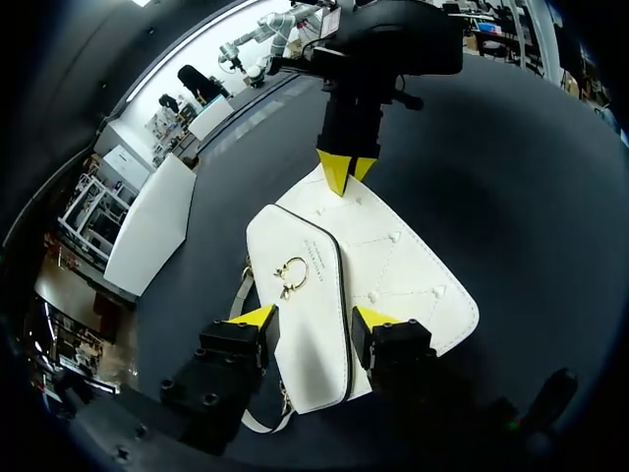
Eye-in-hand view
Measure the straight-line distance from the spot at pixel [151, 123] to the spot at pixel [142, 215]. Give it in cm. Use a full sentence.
Between the spot at pixel [151, 123] and the spot at pixel [142, 215], the distance is 570.0 cm.
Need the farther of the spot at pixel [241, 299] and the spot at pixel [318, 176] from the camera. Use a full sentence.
Depth comparison of the spot at pixel [241, 299] and the spot at pixel [318, 176]: the farther is the spot at pixel [241, 299].
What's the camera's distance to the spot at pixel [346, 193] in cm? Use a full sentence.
The spot at pixel [346, 193] has a depth from the camera of 17.9 cm.
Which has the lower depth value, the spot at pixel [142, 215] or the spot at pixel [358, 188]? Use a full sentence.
Between the spot at pixel [142, 215] and the spot at pixel [358, 188], the lens is nearest to the spot at pixel [358, 188].
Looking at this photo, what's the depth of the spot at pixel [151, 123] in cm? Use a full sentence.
The spot at pixel [151, 123] is at a depth of 354.2 cm.
